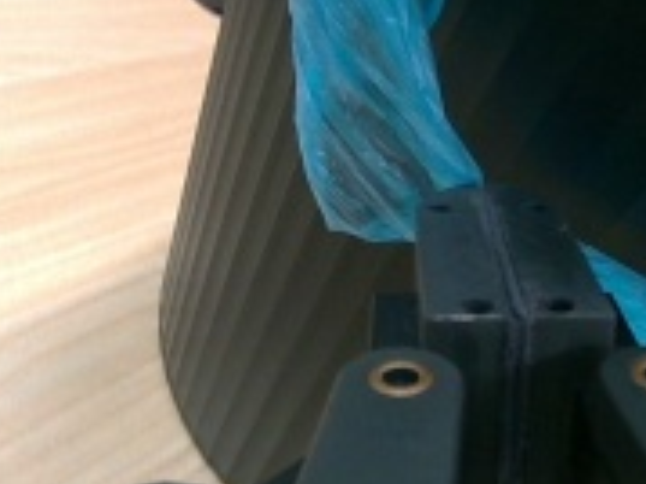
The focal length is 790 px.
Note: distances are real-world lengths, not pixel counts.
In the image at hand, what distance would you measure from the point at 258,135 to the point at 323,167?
4.1 centimetres

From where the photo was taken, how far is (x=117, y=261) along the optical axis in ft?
0.97

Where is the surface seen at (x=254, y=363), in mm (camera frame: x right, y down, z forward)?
(-17, 32, 215)

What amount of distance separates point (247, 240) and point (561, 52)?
10.0 cm

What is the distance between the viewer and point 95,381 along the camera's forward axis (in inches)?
10.41

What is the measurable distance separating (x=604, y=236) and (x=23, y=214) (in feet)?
0.73

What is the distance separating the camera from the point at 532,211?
10.6cm

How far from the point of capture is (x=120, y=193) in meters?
0.32

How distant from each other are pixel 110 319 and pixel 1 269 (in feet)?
0.13

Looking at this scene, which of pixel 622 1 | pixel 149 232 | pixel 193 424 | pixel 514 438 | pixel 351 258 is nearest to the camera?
pixel 514 438

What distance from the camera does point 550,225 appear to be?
9.8 centimetres

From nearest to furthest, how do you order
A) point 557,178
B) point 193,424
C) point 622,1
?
point 622,1
point 557,178
point 193,424

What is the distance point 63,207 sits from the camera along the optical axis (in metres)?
0.30

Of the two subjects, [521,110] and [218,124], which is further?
[218,124]

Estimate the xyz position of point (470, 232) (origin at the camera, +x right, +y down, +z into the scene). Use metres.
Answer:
(0.019, -0.001, 0.097)

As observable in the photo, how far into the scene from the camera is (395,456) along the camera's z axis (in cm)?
6.0

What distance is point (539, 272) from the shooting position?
86mm

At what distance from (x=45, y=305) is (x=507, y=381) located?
224mm

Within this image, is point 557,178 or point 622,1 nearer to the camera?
point 622,1

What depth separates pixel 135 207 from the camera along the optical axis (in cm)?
31.4

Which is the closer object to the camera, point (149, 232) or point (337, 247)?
point (337, 247)

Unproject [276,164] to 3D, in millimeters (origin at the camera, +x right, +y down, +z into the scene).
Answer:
(-10, -18, 179)
